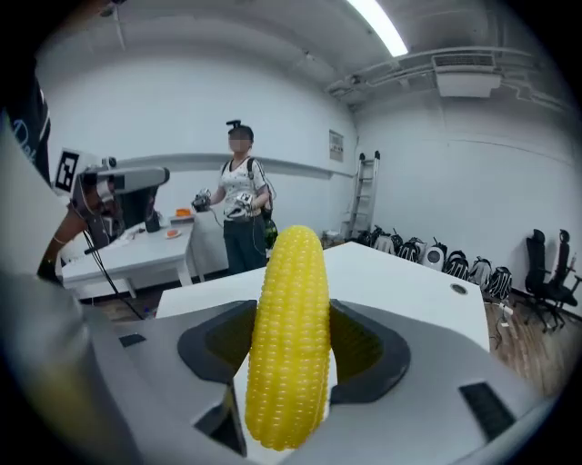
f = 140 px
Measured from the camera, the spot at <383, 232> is 2.41 m away.
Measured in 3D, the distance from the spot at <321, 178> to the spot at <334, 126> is 1.04 m.
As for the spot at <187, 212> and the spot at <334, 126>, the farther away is the spot at <334, 126>.
